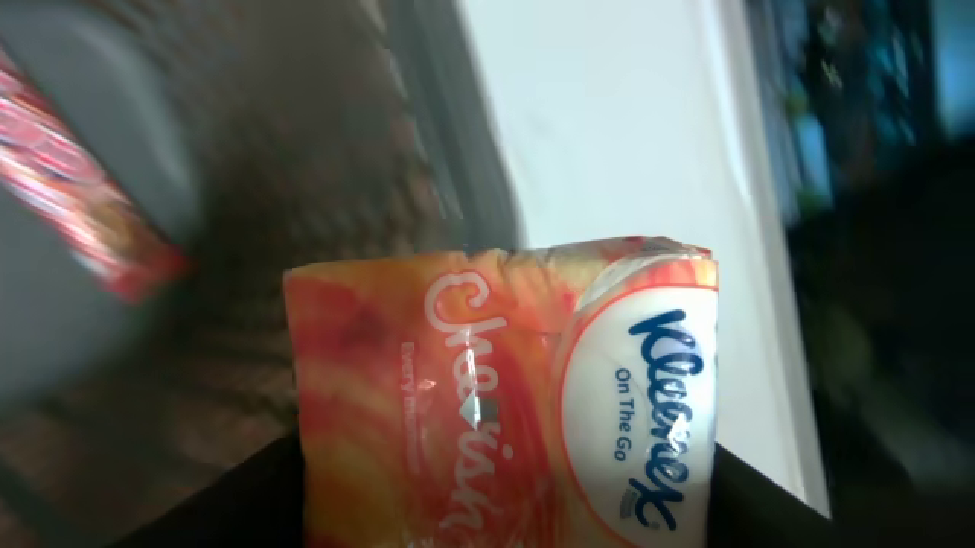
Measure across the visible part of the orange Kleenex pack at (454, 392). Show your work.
Physical size ≈ 6.4 cm
Edge pixels: (299, 392), (715, 392)
Size in the image = 715 - 299 = 416 px
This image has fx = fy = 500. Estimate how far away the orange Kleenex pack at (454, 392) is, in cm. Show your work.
Depth = focal length × physical size / size in the image = 500 × 6.4 / 416 = 7.7 cm
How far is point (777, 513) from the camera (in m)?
0.061
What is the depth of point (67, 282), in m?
0.304
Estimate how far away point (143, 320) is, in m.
0.332
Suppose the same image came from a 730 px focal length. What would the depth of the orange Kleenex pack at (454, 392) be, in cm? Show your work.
Depth = focal length × physical size / size in the image = 730 × 6.4 / 416 = 11.2 cm
